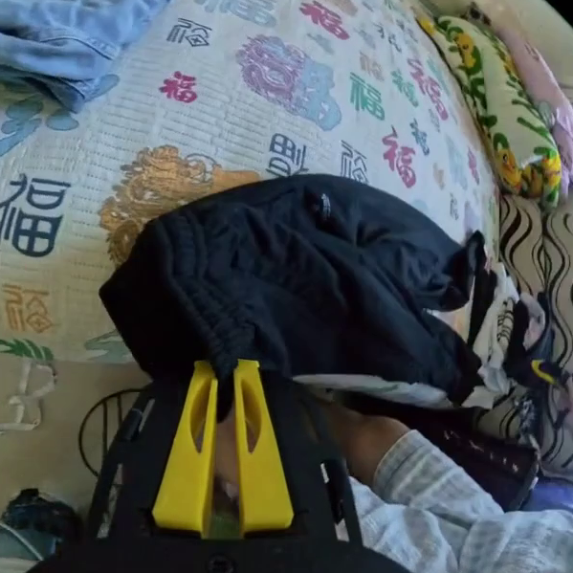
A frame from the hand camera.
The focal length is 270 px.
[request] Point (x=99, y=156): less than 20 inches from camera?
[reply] yes
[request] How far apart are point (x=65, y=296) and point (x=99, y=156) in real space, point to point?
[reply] 6.1 inches
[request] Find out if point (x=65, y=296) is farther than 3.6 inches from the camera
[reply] yes
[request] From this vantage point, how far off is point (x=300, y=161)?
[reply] 14.7 inches
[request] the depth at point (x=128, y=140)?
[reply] 9.8 inches
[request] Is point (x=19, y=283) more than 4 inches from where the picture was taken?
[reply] yes
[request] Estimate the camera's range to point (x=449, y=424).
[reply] 29.9 inches
